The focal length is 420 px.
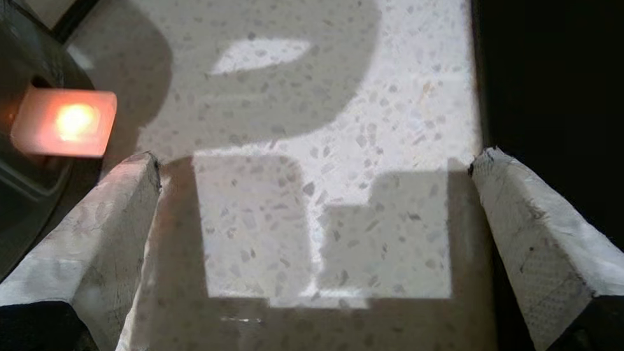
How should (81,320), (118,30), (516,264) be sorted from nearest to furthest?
1. (81,320)
2. (516,264)
3. (118,30)

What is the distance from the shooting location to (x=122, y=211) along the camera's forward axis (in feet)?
0.305

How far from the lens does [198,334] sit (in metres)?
0.114

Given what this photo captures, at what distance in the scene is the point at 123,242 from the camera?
0.092m

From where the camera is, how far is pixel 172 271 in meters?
0.121

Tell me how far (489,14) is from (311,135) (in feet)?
0.270

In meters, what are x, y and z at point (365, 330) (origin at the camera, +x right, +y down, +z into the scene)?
(0.015, 0.043, 0.116)

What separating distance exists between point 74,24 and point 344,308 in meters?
0.146

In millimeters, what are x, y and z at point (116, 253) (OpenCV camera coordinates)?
(-43, 17, 88)

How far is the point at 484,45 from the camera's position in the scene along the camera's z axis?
0.153 m

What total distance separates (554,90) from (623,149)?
0.027 m

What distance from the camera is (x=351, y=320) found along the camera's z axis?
117 mm

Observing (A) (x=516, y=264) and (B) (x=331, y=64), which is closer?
(A) (x=516, y=264)

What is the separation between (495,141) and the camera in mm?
135

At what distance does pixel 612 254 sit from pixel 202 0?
15.9cm

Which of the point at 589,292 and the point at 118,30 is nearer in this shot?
the point at 589,292

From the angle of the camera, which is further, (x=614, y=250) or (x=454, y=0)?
(x=454, y=0)

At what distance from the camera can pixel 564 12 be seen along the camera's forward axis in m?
0.160

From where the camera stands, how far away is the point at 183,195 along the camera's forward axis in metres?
0.131

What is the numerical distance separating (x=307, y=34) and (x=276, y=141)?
0.158 ft

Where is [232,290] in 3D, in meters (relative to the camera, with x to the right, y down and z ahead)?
(-0.023, 0.034, 0.119)

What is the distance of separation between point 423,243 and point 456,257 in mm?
10

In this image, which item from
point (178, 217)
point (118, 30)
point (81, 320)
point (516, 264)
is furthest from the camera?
point (118, 30)
